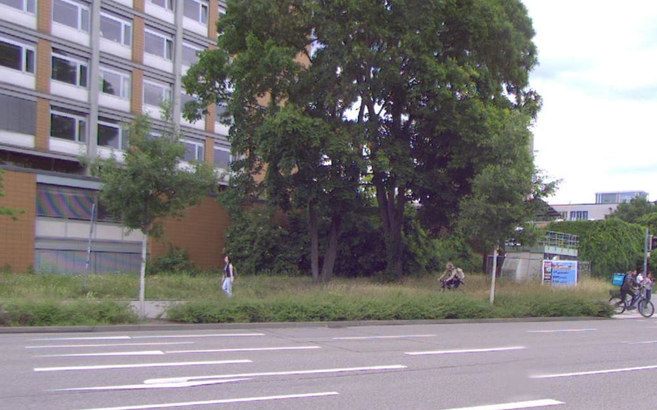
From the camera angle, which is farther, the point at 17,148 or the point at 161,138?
the point at 17,148

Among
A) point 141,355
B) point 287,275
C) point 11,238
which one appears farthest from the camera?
point 287,275

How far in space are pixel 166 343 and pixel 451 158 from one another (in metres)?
16.6

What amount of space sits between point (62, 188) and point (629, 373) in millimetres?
27522

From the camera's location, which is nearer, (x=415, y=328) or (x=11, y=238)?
(x=415, y=328)

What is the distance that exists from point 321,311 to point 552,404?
36.9 ft

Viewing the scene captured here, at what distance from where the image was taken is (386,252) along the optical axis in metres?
33.6

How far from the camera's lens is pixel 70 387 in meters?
7.13

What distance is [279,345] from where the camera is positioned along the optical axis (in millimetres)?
11704

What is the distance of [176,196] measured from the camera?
51.4 feet

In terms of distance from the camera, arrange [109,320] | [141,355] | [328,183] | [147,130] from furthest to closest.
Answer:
[328,183]
[147,130]
[109,320]
[141,355]

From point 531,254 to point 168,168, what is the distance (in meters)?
26.7

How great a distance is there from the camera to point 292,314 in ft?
55.6

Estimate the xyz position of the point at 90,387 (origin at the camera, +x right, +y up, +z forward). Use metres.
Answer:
(-2.74, -2.02, 7.21)

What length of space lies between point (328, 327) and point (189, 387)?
8882 millimetres

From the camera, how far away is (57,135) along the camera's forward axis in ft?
142

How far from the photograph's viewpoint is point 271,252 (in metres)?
36.0

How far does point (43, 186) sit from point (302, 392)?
26122 mm

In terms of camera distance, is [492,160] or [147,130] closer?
[147,130]

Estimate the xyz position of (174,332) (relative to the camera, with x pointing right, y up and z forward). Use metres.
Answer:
(-3.36, -2.69, 13.71)

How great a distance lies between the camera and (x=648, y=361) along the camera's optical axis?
9993mm

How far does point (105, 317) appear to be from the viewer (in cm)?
1500

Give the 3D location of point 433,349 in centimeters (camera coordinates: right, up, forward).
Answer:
(195, -258, 1147)
